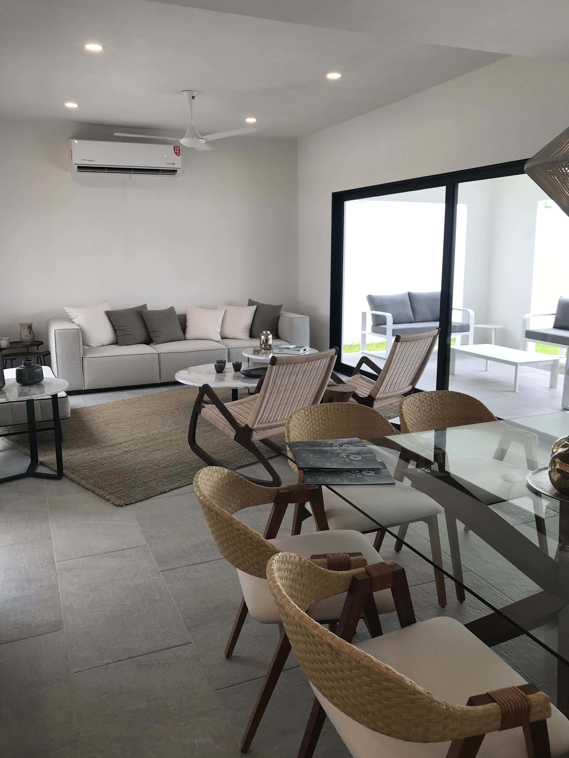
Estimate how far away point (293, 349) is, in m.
6.470
